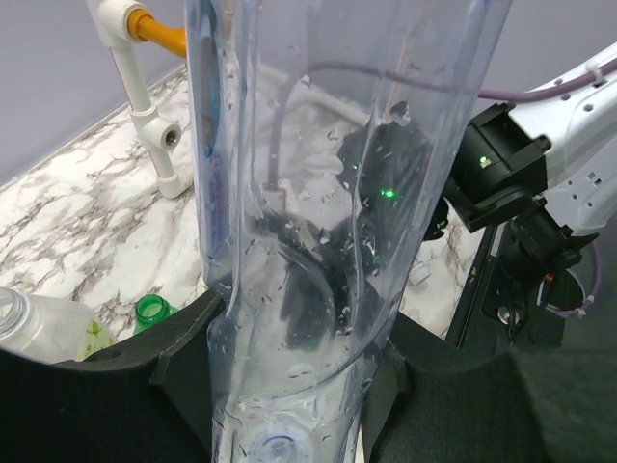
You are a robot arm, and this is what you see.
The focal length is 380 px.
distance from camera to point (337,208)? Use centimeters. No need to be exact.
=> 8 centimeters
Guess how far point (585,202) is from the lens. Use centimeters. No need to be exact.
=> 43 centimeters
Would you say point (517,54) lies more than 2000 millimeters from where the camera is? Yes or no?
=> no
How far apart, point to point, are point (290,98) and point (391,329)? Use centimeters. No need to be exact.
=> 6 centimeters
